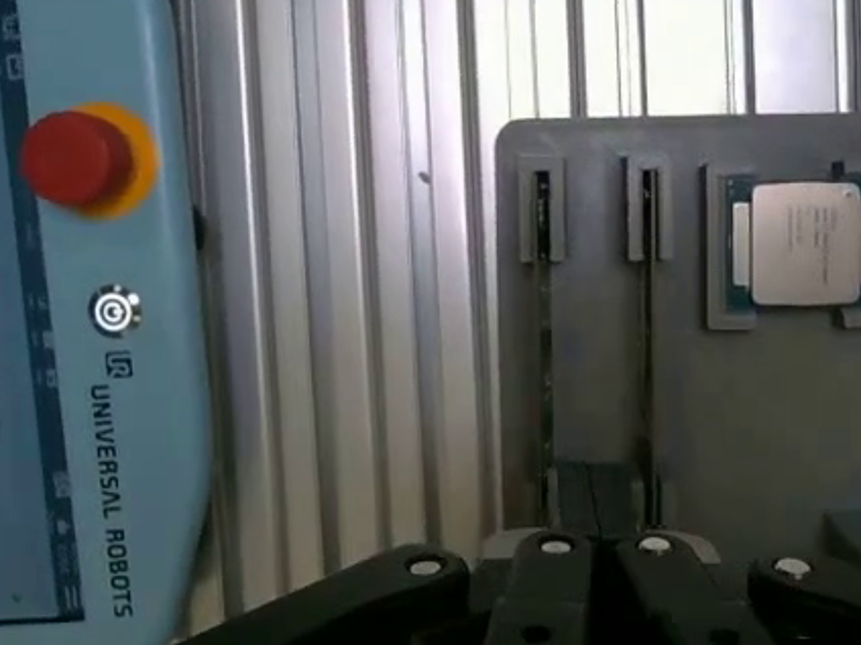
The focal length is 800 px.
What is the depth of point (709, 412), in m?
0.29
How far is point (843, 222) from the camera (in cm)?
27.4
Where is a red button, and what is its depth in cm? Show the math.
Location: (74, 159)
Edges: (76, 112), (76, 206)
Span in pixels = 206 − 112 = 94 px
Actual span ≈ 2.8 cm
Depth = focal length × actual span ÷ span in pixels = 800 × 2.8 ÷ 94 = 23.8 cm
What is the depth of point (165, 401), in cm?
26.2
